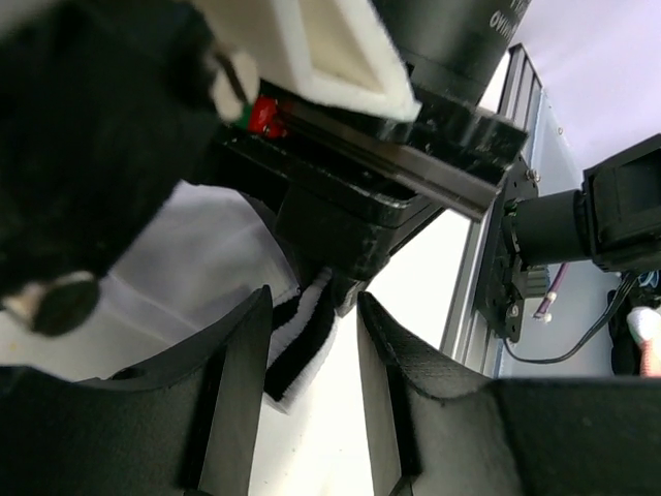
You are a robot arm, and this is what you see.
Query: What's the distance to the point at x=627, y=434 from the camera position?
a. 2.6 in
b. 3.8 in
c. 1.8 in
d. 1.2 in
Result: d. 1.2 in
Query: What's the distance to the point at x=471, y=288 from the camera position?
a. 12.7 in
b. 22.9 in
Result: a. 12.7 in
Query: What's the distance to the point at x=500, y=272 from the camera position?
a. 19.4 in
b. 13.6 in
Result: b. 13.6 in
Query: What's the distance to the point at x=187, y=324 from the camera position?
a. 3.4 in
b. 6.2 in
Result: b. 6.2 in
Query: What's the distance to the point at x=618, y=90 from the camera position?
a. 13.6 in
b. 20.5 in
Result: b. 20.5 in
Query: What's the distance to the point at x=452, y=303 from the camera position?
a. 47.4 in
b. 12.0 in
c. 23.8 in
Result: b. 12.0 in
